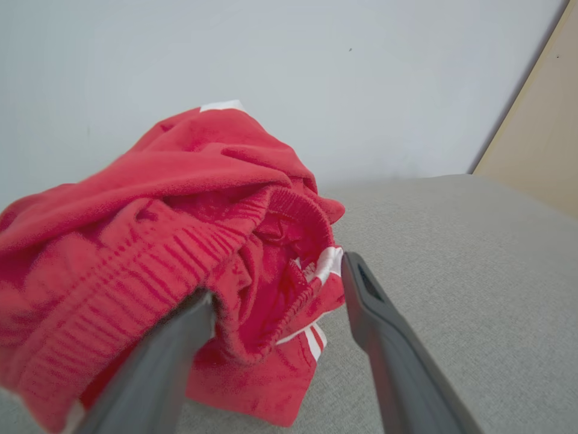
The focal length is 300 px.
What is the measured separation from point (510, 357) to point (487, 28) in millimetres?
712

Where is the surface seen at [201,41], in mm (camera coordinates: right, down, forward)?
(-111, -222, 382)

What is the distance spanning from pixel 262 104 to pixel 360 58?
0.675 ft

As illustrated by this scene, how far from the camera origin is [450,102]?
75.2 centimetres

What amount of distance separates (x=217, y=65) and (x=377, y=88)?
0.333 meters

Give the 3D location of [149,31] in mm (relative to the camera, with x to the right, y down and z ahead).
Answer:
(-162, -214, 344)

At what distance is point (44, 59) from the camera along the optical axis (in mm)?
303

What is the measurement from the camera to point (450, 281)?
28.3 cm

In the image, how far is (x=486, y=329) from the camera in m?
0.235

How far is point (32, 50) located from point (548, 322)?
1.874 feet

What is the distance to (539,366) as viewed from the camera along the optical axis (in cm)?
21.0

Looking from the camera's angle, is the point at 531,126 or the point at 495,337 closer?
the point at 495,337

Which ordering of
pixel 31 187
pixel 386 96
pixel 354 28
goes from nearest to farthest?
pixel 31 187 < pixel 354 28 < pixel 386 96

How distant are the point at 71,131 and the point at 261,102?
26.2 centimetres

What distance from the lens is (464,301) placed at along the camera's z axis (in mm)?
262

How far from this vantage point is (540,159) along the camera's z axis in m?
0.770

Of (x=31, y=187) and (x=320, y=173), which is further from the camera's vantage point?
(x=320, y=173)

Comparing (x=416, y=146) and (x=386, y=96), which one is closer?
(x=386, y=96)

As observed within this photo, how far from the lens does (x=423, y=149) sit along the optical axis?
80.0 centimetres

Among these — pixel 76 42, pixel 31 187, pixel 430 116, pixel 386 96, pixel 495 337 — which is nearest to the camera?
pixel 495 337

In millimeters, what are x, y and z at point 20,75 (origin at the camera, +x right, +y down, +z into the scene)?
(-279, -148, 298)

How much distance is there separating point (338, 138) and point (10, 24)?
49.6cm

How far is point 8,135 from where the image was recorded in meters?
0.316
